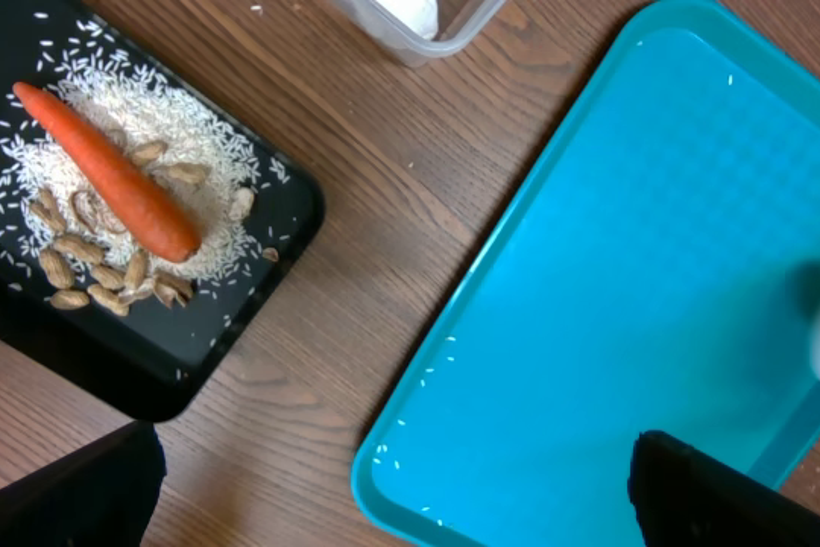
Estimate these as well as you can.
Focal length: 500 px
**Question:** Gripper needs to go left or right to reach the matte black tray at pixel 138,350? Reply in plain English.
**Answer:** The lateral correction needed for the matte black tray at pixel 138,350 is to the left.

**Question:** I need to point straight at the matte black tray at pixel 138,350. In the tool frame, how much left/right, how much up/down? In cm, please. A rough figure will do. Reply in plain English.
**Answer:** Aligning the claw with the matte black tray at pixel 138,350 in gripper coordinates takes 17cm left and 12cm down.

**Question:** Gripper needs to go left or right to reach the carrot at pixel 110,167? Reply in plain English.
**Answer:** The lateral correction needed for the carrot at pixel 110,167 is to the left.

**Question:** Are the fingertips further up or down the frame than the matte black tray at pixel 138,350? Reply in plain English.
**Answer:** In the frame, the fingertips appear further down.

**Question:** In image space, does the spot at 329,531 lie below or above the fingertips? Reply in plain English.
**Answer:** The spot at 329,531 appears below the fingertips in the frame.

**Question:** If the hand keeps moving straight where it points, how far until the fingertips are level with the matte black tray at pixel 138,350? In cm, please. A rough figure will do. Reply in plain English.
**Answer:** For the fingertips to be even with the matte black tray at pixel 138,350, the arm must advance 20cm.

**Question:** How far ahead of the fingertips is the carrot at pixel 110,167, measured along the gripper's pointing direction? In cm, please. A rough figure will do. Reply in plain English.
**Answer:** The along-axis distance from the fingertips to the carrot at pixel 110,167 works out to 20cm.

